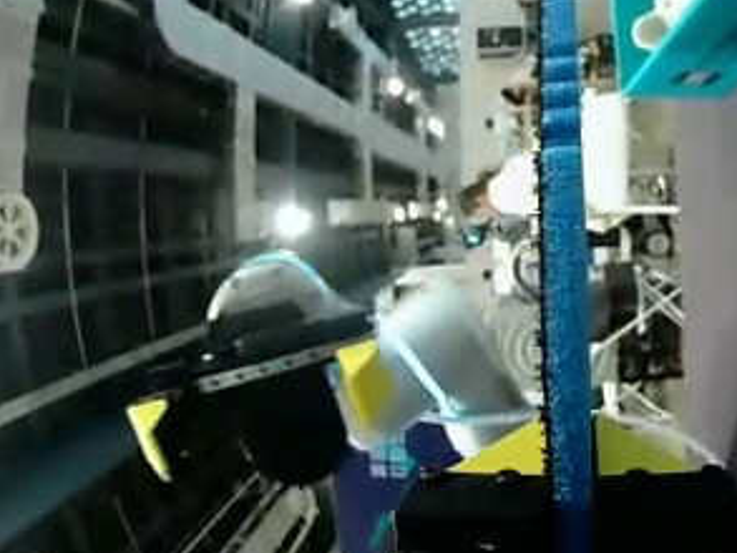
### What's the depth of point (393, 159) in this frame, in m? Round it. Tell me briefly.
Measured from the camera, point (393, 159) is 7.49 m away.

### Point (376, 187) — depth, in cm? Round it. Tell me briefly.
Point (376, 187) is at a depth of 753 cm.

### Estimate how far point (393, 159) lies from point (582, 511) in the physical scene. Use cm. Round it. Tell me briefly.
The distance of point (582, 511) from point (393, 159) is about 761 cm.

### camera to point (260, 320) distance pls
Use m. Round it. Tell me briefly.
From where the picture was taken, point (260, 320) is about 0.33 m away.

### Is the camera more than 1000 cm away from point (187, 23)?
nope

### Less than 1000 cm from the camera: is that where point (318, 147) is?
yep

